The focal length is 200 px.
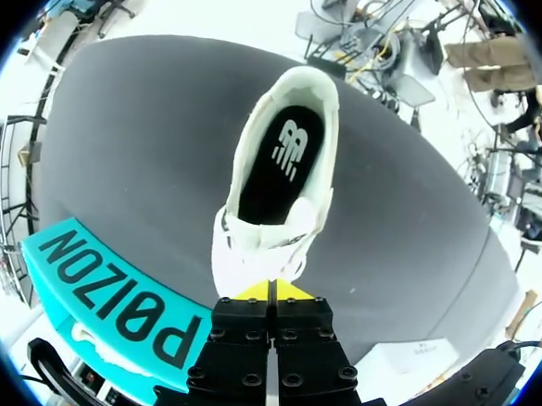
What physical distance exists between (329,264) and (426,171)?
0.712ft

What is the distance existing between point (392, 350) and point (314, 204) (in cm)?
42.3

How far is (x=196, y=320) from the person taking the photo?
0.24 meters

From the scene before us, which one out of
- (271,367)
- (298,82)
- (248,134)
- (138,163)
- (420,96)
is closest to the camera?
(298,82)

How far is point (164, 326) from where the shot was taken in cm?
20.1

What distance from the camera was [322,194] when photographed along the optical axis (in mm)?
157

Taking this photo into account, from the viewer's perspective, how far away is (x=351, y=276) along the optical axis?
267 millimetres

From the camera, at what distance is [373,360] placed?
0.28m

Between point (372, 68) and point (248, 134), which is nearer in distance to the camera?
point (248, 134)

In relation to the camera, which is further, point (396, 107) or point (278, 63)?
point (396, 107)

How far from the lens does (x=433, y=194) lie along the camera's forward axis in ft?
0.80

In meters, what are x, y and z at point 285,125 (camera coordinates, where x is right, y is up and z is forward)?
(0.015, 0.080, 0.191)

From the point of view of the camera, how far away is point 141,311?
0.20 m

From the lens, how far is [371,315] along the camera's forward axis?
28.5 centimetres

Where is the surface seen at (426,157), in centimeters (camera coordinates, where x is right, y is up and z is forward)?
(24.6, 7.3, 23.2)

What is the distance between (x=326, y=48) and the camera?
72.2cm

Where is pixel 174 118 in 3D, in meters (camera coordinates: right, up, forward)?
(-0.132, 0.116, 0.227)

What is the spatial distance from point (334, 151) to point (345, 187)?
3.90 inches

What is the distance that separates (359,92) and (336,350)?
0.28 m

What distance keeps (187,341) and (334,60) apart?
1147mm

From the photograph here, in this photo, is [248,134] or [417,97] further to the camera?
[417,97]

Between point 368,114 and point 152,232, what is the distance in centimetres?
35.6

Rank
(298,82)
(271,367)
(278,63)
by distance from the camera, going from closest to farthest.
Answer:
(298,82)
(278,63)
(271,367)
